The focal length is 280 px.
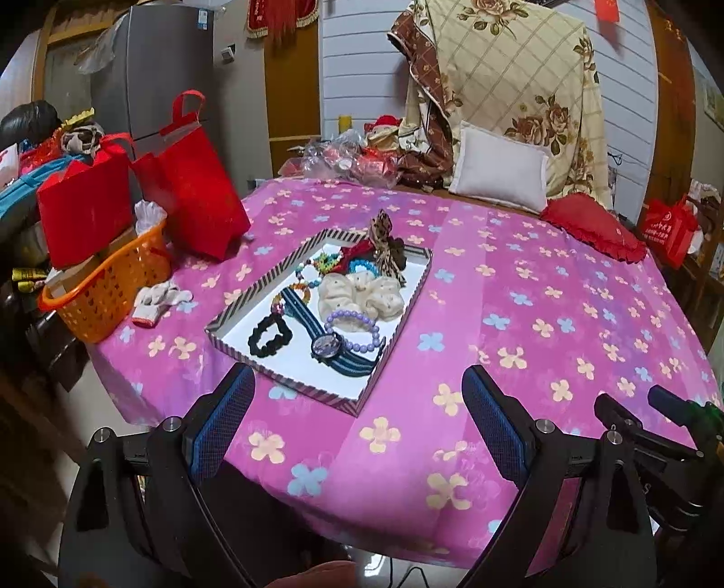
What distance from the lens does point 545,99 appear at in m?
0.733

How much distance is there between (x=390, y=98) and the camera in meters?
1.076

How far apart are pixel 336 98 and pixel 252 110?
1.767 feet

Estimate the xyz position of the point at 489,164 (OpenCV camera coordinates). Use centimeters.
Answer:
(52.2, -51.9, 92.9)

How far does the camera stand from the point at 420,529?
0.581ft

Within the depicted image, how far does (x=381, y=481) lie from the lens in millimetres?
219

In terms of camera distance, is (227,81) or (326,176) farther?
(227,81)

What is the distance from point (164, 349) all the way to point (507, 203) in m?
1.122

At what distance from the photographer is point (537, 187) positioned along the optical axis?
2.885 feet

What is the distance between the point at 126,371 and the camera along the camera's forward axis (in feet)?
0.984

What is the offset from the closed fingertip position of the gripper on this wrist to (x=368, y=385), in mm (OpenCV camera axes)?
(11, 57, 146)

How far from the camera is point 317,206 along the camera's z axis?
76.8cm

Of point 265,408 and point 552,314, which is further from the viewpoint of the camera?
point 552,314

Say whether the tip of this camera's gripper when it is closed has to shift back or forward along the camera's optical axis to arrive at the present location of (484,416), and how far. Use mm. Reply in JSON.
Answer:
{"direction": "back", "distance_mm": 42}

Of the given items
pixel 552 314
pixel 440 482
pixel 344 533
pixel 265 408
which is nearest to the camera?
pixel 344 533

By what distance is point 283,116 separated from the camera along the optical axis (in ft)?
4.136

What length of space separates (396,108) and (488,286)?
42.51 inches

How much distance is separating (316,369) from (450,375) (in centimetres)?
16.3

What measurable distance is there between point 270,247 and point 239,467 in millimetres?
453

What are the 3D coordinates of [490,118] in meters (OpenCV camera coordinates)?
(0.571, -0.766, 0.925)

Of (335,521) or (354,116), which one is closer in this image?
(335,521)

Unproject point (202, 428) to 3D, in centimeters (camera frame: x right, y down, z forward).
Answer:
(-4.8, 4.1, 6.9)

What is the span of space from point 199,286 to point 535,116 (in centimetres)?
133.0

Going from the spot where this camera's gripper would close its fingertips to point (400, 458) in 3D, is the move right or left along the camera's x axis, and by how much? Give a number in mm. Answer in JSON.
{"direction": "right", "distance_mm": 41}

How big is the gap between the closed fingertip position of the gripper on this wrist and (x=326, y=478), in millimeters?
167

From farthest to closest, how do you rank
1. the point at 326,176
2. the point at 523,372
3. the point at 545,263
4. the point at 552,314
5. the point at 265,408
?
1. the point at 326,176
2. the point at 545,263
3. the point at 552,314
4. the point at 523,372
5. the point at 265,408

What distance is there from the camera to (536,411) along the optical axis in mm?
261
